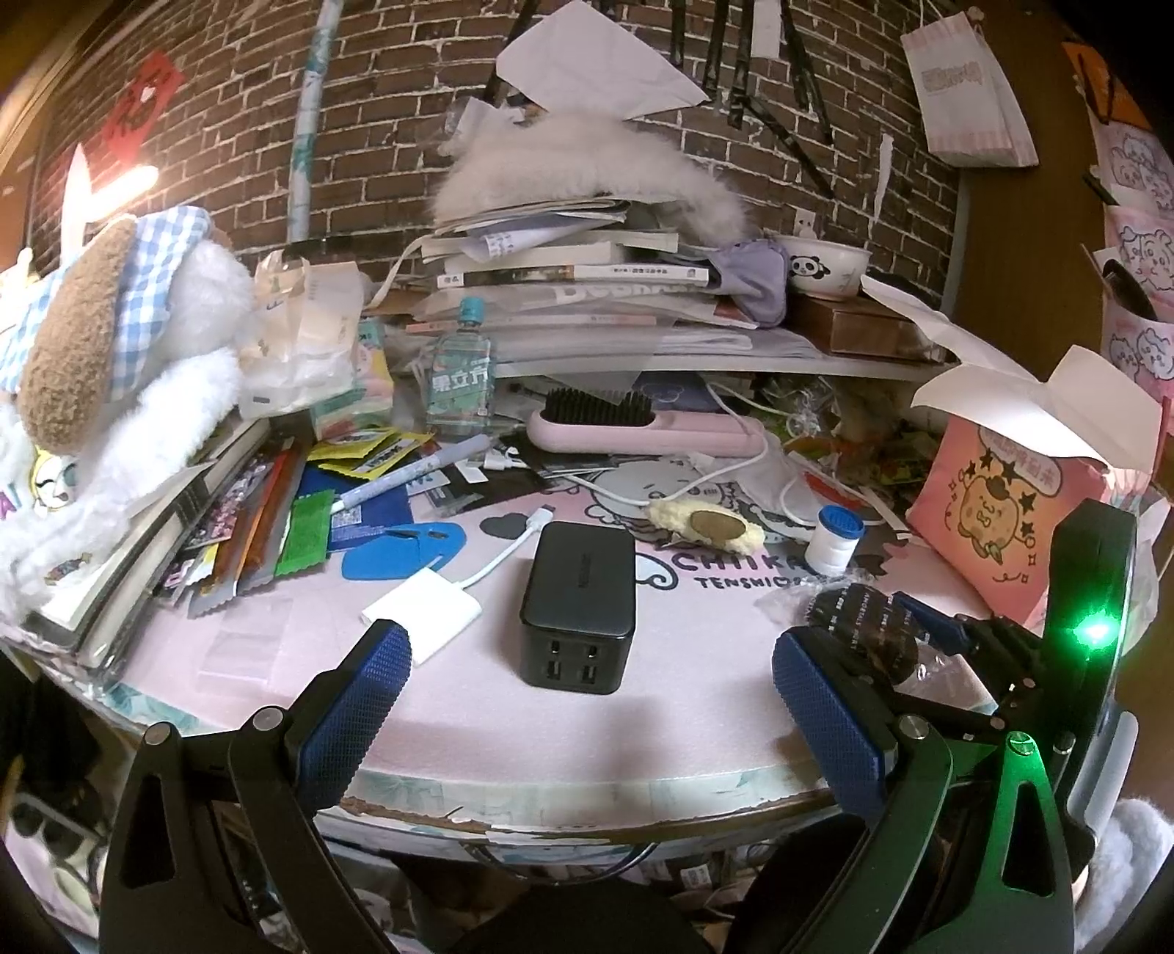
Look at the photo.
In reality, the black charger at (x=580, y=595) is 4.2 cm wide.
